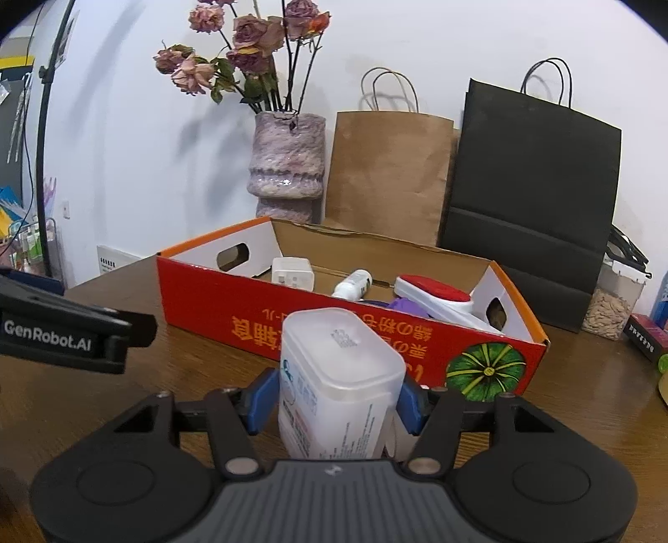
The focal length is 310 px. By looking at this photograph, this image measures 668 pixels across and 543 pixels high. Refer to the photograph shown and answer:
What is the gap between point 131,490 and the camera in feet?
0.133

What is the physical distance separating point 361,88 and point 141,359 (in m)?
0.547

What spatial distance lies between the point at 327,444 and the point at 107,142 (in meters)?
1.202

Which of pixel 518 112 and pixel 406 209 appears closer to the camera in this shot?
pixel 518 112

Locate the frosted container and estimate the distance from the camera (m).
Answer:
(338, 376), 0.102 m

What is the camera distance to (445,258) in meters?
0.395

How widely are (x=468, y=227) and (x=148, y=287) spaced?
436 mm

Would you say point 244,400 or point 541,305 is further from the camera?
point 541,305

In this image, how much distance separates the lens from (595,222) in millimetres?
311

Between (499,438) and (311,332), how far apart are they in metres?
0.082

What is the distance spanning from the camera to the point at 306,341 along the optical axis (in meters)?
0.119

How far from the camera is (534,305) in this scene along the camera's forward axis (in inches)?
15.21

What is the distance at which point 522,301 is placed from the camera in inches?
9.71

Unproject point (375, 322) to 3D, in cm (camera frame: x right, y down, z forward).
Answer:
(2.7, 1.4, 20.5)

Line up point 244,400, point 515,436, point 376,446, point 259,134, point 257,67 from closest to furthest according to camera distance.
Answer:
point 515,436
point 244,400
point 376,446
point 257,67
point 259,134

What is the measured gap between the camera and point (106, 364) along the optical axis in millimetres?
85

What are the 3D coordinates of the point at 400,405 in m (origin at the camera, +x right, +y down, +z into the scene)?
(0.024, 0.038, 0.109)

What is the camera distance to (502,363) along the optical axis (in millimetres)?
191
